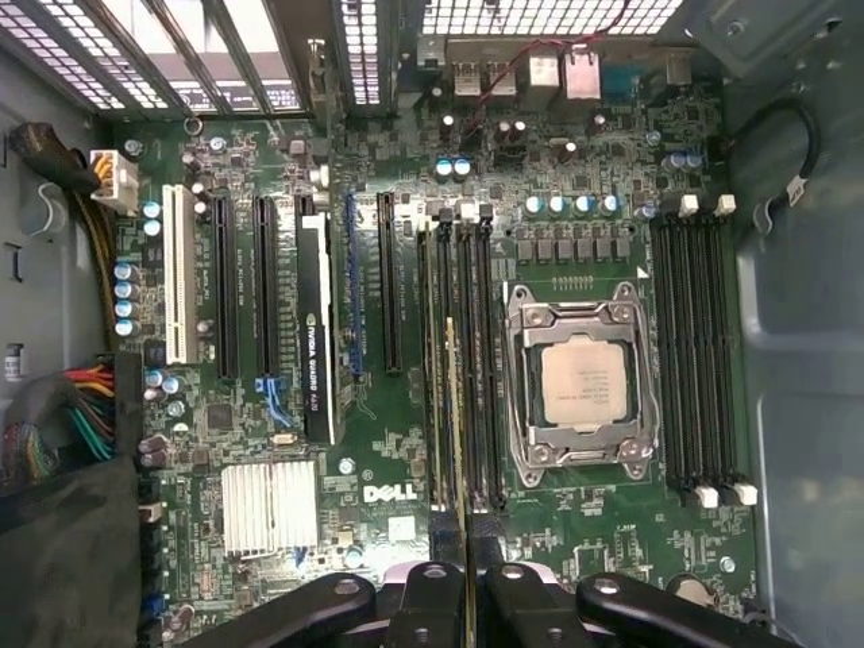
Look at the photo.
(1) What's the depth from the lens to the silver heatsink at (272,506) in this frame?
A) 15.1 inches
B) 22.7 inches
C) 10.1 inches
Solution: C)
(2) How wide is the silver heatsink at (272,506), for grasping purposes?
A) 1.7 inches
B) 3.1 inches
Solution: A)
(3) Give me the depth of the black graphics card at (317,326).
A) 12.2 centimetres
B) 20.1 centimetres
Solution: B)
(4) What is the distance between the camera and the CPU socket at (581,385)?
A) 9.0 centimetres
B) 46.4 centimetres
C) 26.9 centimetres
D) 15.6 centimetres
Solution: C)
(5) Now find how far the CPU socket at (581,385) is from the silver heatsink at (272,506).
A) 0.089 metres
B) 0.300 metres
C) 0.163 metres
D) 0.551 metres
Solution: C)
